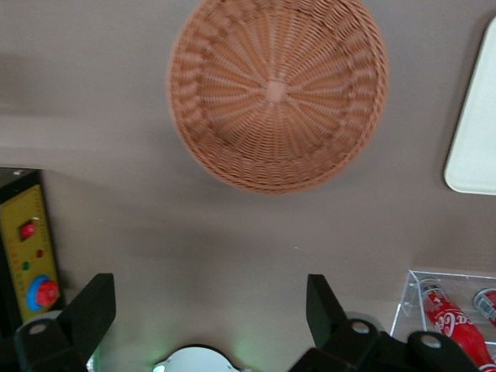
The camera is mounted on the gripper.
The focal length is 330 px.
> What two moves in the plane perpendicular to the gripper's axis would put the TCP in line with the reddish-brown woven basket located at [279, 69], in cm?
Go 7.4 cm right and 15.0 cm up.
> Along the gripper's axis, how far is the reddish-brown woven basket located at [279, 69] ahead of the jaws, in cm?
About 33.3 cm, forward only.
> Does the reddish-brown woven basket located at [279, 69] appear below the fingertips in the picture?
No.
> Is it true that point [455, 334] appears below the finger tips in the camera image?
Yes.
